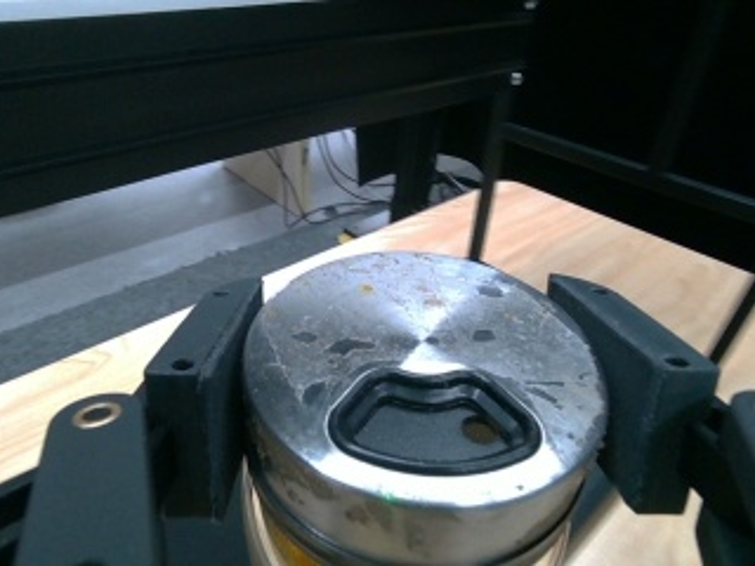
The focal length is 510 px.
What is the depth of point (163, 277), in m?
1.714
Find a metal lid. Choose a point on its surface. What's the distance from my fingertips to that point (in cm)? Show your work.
Where the fingertips would meet: at (395, 317), depth ≈ 11.4 cm
Metal lid: at (423, 380), depth ≈ 7.4 cm
Forward = object depth − fingertip depth = 7.4 − 11.4 = -4.0 cm
Right of the fingertips ≈ 0.1 cm
Down from the fingertips ≈ 0.7 cm
Straight-line distance = √(forward² + right² + down²) = √((-4.0)² + 0.1² + 0.7²) = 4.1 cm
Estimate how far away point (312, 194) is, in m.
1.988
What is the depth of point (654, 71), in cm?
72.9
